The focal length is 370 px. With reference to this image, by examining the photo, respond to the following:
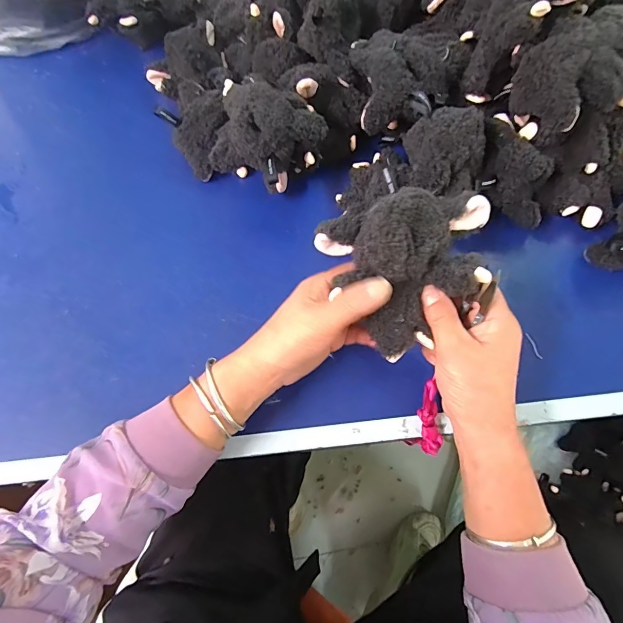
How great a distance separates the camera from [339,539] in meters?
0.777

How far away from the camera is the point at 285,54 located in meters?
0.467

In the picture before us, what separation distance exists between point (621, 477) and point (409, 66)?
0.798 m

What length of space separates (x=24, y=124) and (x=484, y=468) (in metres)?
0.705

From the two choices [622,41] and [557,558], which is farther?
[622,41]

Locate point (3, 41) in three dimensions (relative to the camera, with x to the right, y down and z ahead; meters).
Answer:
(-0.482, -0.423, 0.585)

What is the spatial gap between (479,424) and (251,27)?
52.7 cm

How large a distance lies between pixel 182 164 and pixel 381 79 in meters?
0.260

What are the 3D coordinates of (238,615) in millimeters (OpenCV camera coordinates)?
(-76, 318, 391)

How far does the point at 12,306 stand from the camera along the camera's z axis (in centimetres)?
42.2

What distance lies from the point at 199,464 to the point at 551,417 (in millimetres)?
318

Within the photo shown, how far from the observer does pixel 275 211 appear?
467mm

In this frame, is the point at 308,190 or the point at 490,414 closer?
the point at 490,414

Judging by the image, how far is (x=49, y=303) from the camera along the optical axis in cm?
41.9

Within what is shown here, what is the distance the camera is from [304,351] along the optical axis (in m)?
0.289

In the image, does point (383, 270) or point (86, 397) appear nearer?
point (383, 270)

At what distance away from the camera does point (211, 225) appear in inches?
17.71

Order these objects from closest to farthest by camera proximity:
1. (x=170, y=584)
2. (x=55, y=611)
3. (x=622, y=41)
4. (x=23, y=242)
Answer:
(x=55, y=611) < (x=622, y=41) < (x=170, y=584) < (x=23, y=242)

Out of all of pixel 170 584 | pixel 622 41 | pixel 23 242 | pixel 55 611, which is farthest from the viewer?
pixel 23 242

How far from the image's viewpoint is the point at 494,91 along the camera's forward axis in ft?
1.346

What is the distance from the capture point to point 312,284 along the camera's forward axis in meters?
0.315

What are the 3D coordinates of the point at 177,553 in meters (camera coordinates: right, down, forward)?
(-0.146, 0.264, 0.409)

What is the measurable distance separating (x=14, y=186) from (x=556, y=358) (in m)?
0.687
